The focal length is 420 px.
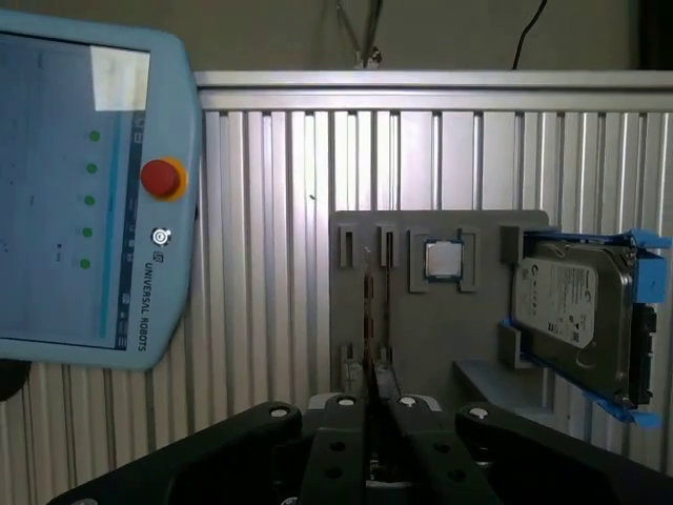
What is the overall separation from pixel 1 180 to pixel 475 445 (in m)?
0.43

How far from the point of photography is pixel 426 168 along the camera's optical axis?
392 millimetres

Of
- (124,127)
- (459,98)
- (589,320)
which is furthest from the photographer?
(459,98)

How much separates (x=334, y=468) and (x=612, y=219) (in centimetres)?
42.2

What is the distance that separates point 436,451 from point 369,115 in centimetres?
34.8

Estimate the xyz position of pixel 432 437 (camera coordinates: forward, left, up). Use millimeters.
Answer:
(92, -21, -40)

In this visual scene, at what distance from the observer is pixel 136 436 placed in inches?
15.98

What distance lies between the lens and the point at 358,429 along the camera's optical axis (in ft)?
0.32

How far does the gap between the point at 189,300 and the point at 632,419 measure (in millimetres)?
357

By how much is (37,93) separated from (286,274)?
0.864 ft

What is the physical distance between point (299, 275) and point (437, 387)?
0.17 m

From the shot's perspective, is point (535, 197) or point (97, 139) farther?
point (535, 197)

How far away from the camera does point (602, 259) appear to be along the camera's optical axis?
0.886 feet

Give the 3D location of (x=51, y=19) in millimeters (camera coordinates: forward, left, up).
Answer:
(341, 237, 197)

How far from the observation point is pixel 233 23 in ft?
3.29

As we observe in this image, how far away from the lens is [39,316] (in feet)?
1.20

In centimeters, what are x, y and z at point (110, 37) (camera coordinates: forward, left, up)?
(34.2, 18.8, 18.3)

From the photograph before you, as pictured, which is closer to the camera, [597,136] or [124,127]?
[124,127]

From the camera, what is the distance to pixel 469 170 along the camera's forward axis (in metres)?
0.39

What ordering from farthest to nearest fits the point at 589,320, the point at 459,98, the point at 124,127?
the point at 459,98
the point at 124,127
the point at 589,320

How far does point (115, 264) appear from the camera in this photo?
36.4 centimetres

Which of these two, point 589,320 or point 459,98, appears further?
point 459,98

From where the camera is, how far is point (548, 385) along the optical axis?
16.20 inches
